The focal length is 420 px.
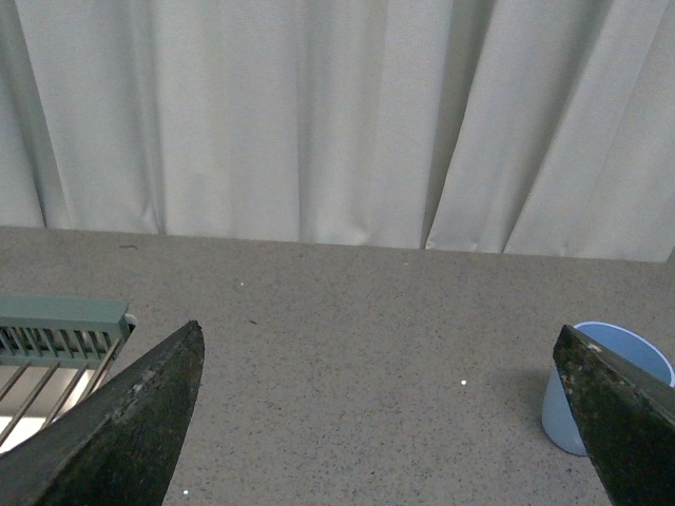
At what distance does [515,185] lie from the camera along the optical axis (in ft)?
2.02

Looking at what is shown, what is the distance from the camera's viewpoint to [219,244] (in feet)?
2.10

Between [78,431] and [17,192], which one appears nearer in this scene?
[78,431]

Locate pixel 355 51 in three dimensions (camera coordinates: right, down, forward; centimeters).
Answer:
(2.3, -25.4, 51.0)

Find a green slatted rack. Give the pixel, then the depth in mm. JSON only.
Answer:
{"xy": [59, 313], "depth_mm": 474}

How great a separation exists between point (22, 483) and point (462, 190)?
0.60m

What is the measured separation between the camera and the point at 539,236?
0.65 m

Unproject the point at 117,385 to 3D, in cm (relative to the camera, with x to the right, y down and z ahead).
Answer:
(-3.9, 2.2, 7.4)

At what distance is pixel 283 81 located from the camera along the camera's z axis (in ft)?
1.72

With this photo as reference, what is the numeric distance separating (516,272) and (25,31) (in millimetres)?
711

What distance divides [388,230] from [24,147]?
53.7cm

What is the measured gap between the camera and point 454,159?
571 millimetres

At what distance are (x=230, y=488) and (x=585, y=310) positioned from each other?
49.3cm

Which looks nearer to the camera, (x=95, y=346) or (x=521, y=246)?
(x=95, y=346)

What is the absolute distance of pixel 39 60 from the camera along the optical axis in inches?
20.03

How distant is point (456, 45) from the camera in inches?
20.18

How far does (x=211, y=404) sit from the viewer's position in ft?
1.34
